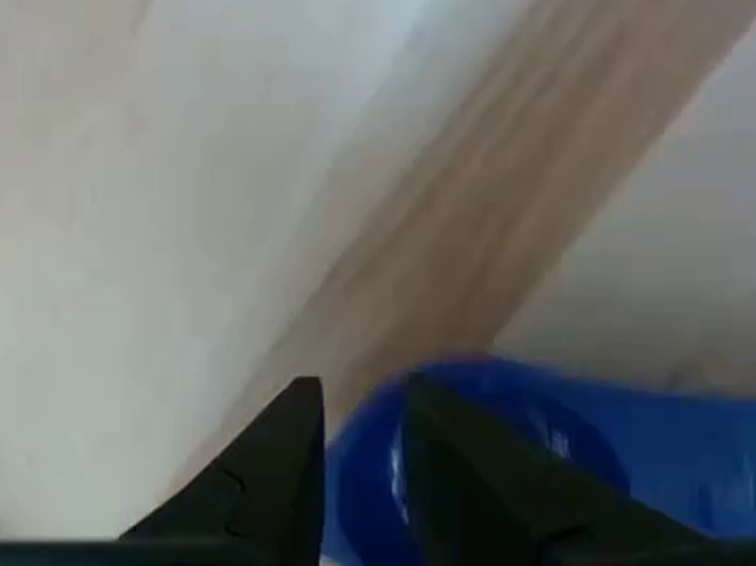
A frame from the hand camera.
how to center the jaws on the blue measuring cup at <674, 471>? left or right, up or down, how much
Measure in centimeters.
Approximately 5.3 cm right and 1.3 cm down.

